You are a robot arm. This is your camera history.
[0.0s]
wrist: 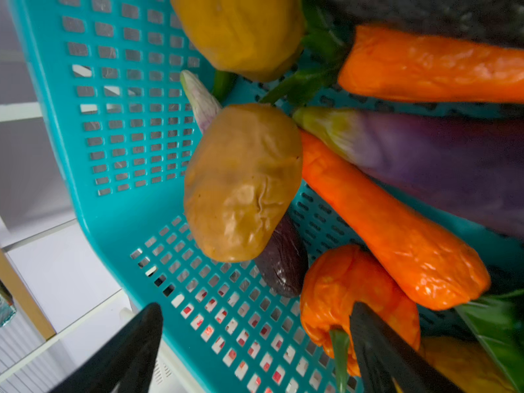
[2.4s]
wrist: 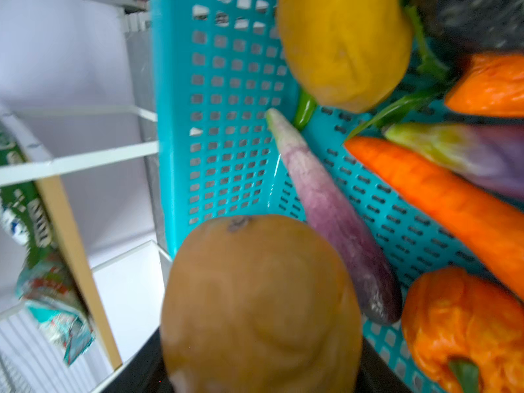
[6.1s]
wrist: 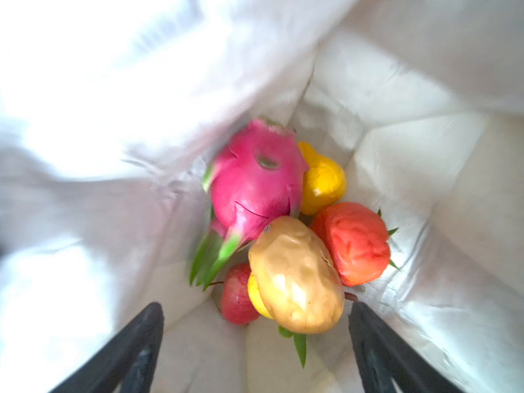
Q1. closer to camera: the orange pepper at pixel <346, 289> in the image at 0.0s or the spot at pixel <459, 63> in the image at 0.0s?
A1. The spot at pixel <459, 63> in the image at 0.0s.

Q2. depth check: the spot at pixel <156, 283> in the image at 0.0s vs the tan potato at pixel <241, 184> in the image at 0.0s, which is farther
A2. The spot at pixel <156, 283> in the image at 0.0s.

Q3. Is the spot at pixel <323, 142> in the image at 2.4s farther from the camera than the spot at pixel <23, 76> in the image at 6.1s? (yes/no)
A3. Yes.

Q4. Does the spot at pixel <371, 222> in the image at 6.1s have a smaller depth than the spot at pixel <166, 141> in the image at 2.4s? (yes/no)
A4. No.

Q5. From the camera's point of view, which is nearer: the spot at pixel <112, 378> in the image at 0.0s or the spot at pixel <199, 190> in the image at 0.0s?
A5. The spot at pixel <112, 378> in the image at 0.0s.

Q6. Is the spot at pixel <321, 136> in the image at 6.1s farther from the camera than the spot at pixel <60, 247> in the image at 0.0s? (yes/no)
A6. No.

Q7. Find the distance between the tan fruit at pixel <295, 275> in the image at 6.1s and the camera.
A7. 15.4 centimetres.

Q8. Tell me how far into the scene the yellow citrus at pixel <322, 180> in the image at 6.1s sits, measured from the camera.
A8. 22.1 centimetres.

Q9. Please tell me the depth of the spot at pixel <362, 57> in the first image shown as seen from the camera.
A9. 8.8 centimetres.

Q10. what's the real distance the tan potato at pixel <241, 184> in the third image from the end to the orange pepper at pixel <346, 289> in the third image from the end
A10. 7.8 centimetres.

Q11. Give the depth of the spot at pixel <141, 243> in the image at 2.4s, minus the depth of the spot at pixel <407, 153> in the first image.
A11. 40.4 centimetres.

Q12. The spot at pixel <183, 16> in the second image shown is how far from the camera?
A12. 11.1 centimetres.

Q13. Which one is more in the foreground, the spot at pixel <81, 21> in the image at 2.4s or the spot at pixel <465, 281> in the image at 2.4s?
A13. The spot at pixel <465, 281> in the image at 2.4s.

